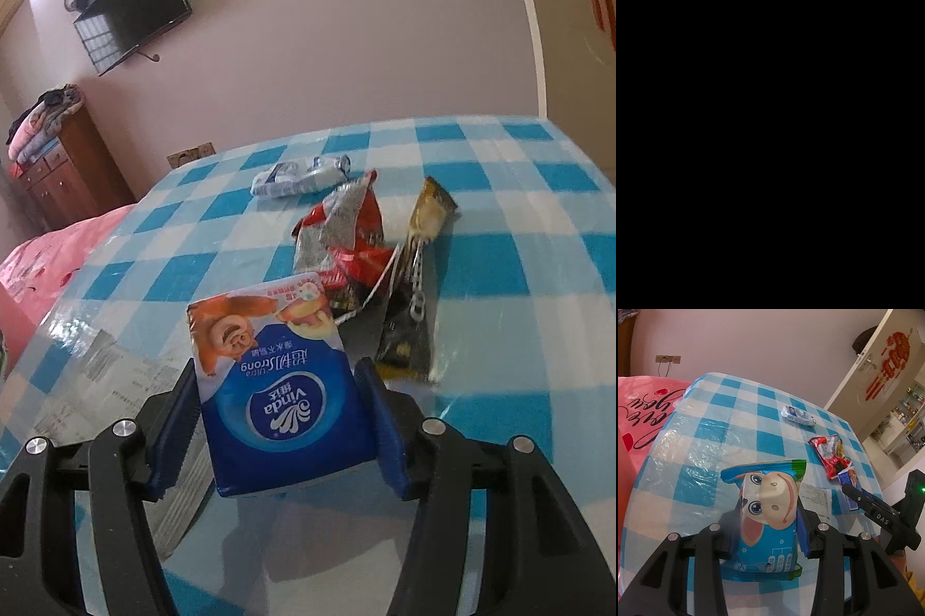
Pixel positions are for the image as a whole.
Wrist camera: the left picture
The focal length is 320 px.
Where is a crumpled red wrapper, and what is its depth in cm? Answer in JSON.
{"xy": [343, 236], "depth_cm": 18.4}
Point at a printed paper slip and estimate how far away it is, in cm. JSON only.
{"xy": [115, 371], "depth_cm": 16.8}
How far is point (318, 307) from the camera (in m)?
0.112
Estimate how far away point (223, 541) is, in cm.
10.6
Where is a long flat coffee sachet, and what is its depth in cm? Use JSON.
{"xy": [416, 293], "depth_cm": 14.6}
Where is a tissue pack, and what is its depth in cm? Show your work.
Location: (276, 387)
Opposite edges: (200, 403), (350, 365)
Span in pixels = sqrt((350 - 200)^2 + (403 - 365)^2) = 155 px
True span ≈ 4.9 cm
Distance from the camera = focal length * true span / span in pixels = 320 * 4.9 / 155 = 10.1 cm
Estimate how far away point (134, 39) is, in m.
1.105
